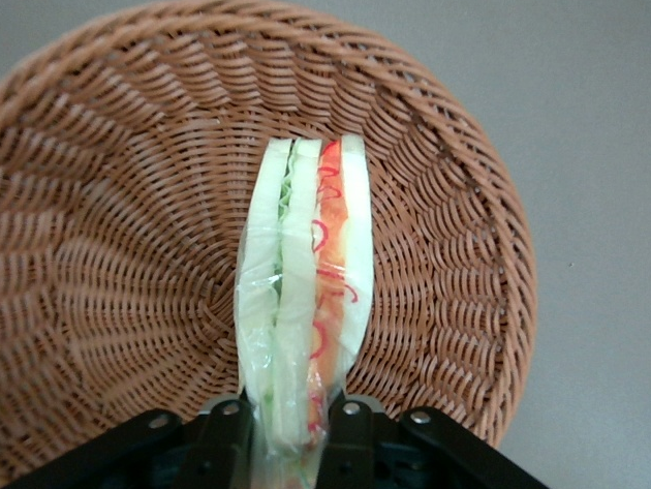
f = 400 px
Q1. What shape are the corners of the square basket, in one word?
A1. Round

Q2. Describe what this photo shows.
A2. A sandwich in clear plastic wrap is held by a black gripper in front of a round brown woven basket. The sandwich has white bread with green and orange-red layers between the slices. A plain grey surface is visible around the basket.

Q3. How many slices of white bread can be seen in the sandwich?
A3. Three slices

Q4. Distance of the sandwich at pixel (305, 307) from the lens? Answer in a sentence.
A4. From the lens, the sandwich at pixel (305, 307) is about 14.4 centimetres away.

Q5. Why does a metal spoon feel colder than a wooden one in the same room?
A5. Metal conducts heat away from your hand faster than wood does.

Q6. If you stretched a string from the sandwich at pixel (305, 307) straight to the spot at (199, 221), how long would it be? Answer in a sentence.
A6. In the real scene, the sandwich at pixel (305, 307) and the spot at (199, 221) are separated by 11.1 centimetres, point to point.

